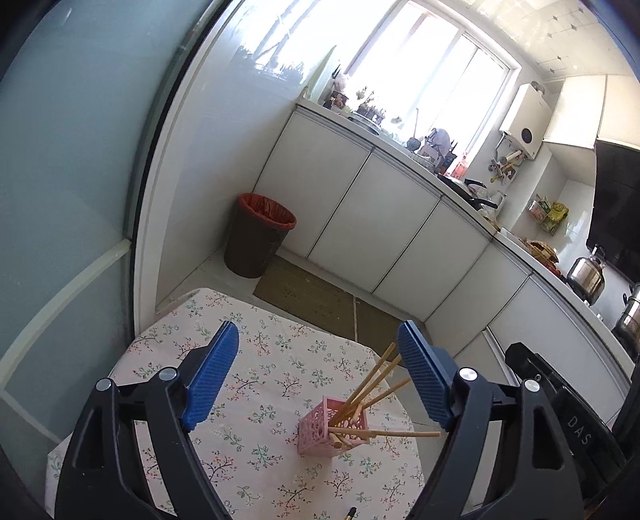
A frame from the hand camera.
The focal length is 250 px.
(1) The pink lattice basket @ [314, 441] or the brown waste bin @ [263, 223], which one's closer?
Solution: the pink lattice basket
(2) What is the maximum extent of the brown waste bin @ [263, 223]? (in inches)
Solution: 14.7 in
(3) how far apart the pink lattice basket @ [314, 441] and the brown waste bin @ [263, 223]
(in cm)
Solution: 76.5 cm
